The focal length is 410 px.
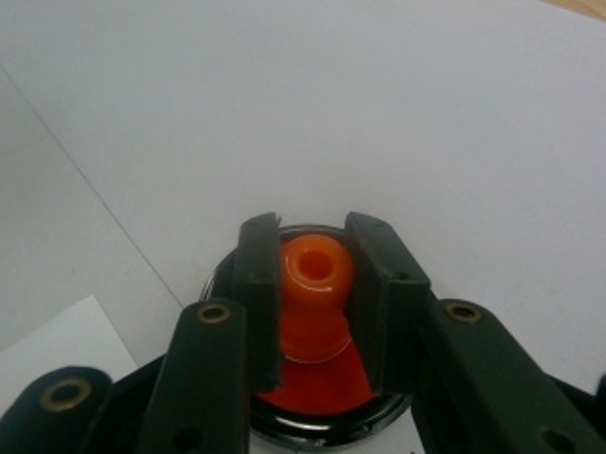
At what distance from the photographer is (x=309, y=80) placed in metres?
0.217

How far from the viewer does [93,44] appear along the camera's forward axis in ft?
0.771

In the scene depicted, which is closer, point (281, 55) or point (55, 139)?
point (55, 139)

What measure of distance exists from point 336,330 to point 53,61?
229 mm

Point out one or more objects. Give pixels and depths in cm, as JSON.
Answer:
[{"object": "orange nozzle", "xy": [313, 271], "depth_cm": 9.6}]

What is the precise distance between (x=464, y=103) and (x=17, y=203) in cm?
20.9

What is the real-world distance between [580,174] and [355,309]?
0.472 feet

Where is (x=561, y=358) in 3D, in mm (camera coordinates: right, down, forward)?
(78, 40, 130)

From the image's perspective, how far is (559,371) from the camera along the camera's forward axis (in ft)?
0.417

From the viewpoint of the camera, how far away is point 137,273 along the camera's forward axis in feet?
0.466

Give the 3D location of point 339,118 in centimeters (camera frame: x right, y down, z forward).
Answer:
(1.7, -5.2, 19.9)

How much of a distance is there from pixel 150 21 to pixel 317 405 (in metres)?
0.250

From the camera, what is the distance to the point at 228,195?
0.544ft

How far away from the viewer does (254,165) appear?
17.7 cm

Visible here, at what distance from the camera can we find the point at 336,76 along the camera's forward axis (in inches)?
8.67

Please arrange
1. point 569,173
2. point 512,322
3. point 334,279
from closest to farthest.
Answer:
point 334,279, point 512,322, point 569,173

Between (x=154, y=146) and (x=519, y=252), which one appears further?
(x=154, y=146)

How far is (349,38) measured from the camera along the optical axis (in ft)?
0.801
